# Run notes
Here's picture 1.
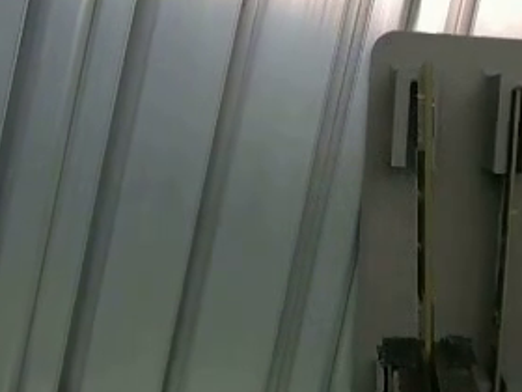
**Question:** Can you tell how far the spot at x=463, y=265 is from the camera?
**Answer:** 27 cm

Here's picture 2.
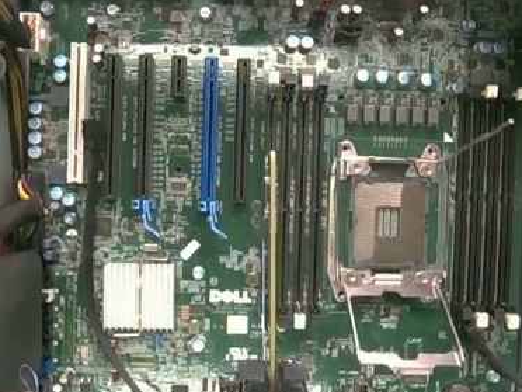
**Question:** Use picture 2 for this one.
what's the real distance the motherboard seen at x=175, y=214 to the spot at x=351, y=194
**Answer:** 11 cm

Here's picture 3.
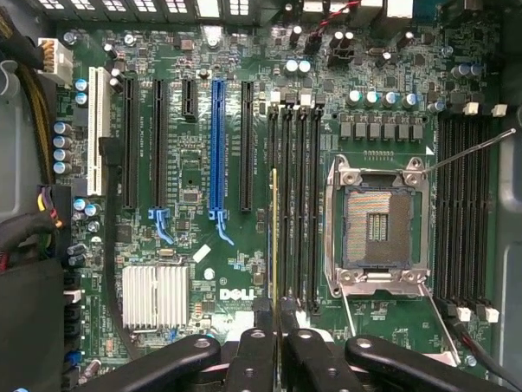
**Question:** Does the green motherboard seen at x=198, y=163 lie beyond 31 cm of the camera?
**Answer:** no

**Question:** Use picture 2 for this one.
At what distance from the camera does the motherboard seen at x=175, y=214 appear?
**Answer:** 35 cm

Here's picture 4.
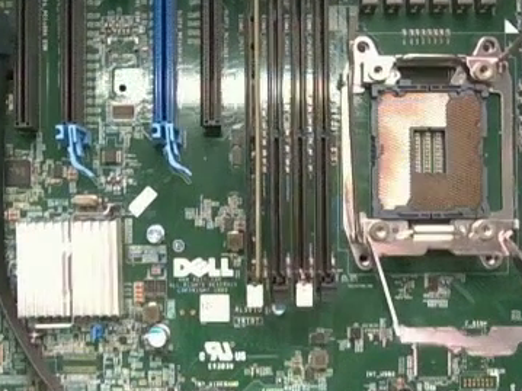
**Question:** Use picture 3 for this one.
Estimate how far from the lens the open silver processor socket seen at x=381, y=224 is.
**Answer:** 25 cm

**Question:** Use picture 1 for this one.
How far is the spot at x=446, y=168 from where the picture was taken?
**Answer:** 27 cm

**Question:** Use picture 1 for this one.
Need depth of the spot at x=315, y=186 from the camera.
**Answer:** 29 cm

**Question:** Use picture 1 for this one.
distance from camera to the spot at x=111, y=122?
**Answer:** 29 cm

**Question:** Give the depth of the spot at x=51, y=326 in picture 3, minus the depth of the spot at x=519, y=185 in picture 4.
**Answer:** -6 cm

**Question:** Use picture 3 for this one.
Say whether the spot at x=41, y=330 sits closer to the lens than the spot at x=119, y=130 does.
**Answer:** yes

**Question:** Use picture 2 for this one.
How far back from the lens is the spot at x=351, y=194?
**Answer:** 36 cm

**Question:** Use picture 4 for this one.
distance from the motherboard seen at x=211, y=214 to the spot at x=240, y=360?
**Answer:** 7 cm

